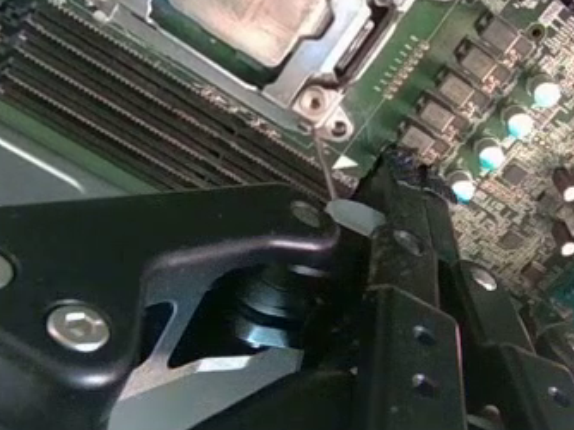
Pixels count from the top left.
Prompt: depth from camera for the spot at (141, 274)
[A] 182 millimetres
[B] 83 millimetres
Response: B

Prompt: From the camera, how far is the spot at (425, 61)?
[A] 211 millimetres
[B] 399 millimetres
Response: A

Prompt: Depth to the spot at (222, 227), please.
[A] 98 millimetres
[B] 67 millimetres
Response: A

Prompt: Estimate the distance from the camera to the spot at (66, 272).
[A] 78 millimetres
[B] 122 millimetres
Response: A

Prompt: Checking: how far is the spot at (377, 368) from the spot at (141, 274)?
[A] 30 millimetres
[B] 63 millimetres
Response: A

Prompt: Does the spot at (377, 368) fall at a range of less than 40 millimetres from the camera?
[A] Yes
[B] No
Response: B

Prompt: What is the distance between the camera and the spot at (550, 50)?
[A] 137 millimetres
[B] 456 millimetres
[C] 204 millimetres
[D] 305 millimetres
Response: C

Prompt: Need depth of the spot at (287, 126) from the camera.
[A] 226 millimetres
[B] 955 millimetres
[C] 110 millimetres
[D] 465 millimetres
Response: A

